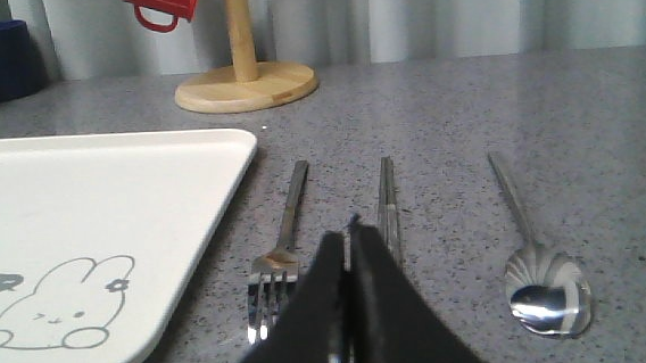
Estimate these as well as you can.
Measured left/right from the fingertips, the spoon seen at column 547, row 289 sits 0.089m right.
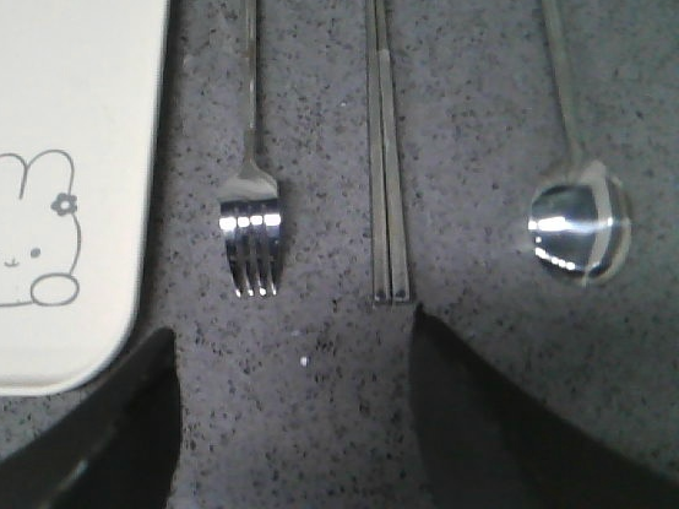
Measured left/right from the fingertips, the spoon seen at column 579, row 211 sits 0.111m right.
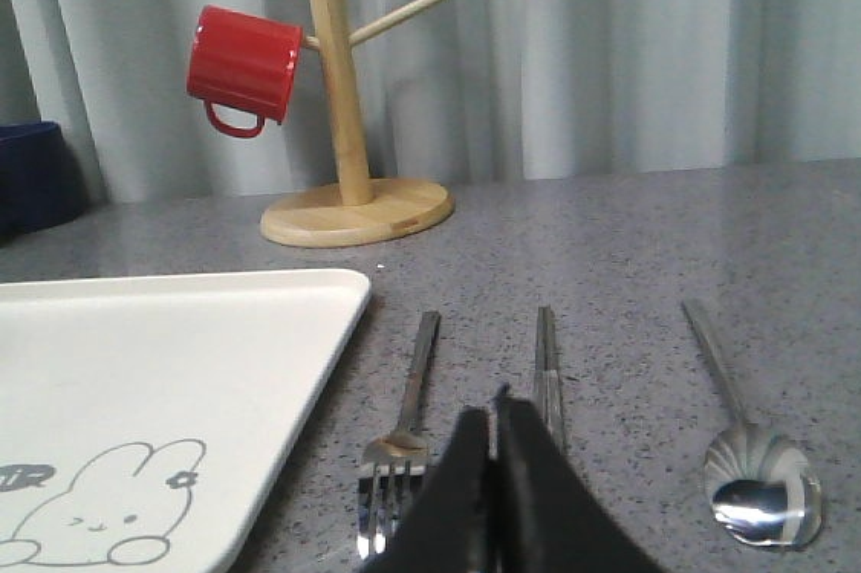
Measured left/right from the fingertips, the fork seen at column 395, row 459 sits 0.035m left.
